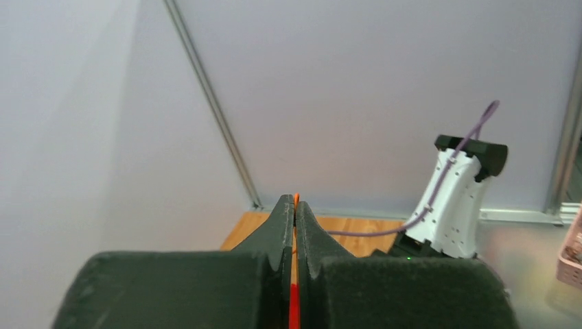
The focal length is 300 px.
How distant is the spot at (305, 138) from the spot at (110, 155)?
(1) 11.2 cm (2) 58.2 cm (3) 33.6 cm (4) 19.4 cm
(2) 58.2 cm
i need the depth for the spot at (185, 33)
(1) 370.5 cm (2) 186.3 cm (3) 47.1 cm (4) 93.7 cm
(4) 93.7 cm
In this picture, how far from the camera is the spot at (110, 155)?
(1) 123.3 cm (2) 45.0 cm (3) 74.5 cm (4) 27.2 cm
(3) 74.5 cm
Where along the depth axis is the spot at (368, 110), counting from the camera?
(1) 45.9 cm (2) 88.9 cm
(2) 88.9 cm
